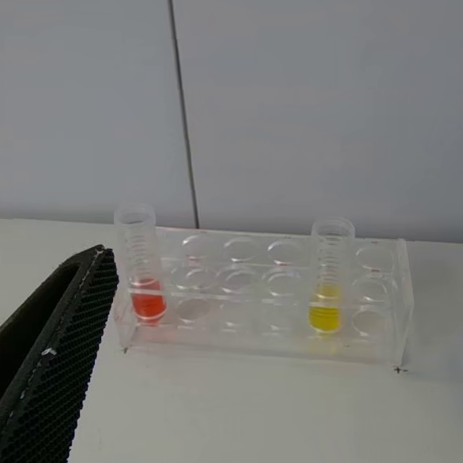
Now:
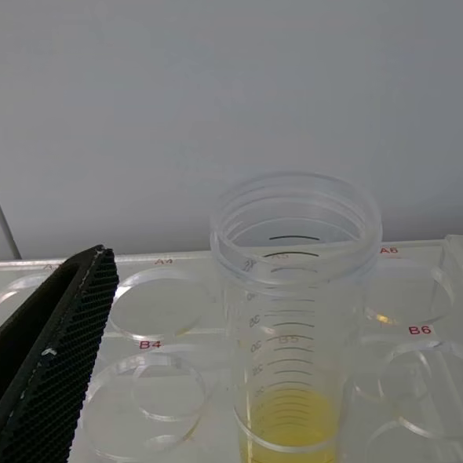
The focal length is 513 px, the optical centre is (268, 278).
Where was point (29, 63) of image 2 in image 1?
[227, 138]
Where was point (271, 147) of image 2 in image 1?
[336, 184]
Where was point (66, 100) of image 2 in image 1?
[240, 155]
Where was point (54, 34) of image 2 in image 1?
[241, 127]
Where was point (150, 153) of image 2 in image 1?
[275, 182]
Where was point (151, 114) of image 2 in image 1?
[279, 164]
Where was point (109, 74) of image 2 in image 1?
[263, 145]
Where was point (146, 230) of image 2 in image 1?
[266, 219]
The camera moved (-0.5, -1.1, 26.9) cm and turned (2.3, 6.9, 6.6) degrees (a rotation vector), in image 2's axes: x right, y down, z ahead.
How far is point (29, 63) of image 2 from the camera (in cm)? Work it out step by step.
Same point in image 1: (227, 138)
Lens distortion: small
With the camera's turn undone = (227, 138) rotated by (-2.3, -6.9, -6.6) degrees = (150, 167)
Parallax in x = 150 - 29 = 121 px
Pixels from centre = 150 - 268 = -118 px
Depth = (focal length * move right - pixels from centre * move ahead) / parallax = (513 * (-0.5) - (-118) * 26.9) / 121 = (-256.5 - (-3174.2)) / 121 = 2917.7 / 121 = 24.1 cm
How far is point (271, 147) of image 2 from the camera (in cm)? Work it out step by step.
Same point in image 1: (336, 184)
Lens distortion: small
With the camera's turn undone = (336, 184) rotated by (-2.3, -6.9, -6.6) degrees = (264, 202)
Parallax in y = 202 - 147 = 55 px
Pixels from centre = 202 - 278 = -76 px
Depth = (focal length * move down - pixels from centre * move ahead) / parallax = (513 * (-1.1) - (-76) * 26.9) / 55 = (-564.3 - (-2044.4)) / 55 = 1480.1 / 55 = 26.9 cm
